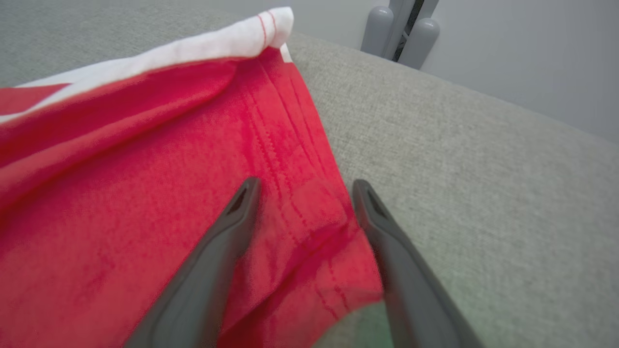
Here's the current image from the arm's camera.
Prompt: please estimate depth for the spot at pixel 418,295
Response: 0.061 m

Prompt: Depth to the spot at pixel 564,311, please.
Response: 0.092 m

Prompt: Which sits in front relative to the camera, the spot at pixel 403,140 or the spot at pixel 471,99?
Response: The spot at pixel 403,140

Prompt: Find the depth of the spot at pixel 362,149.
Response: 0.122 m

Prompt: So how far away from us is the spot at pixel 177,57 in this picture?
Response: 0.118 m

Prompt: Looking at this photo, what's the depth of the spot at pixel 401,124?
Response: 0.134 m

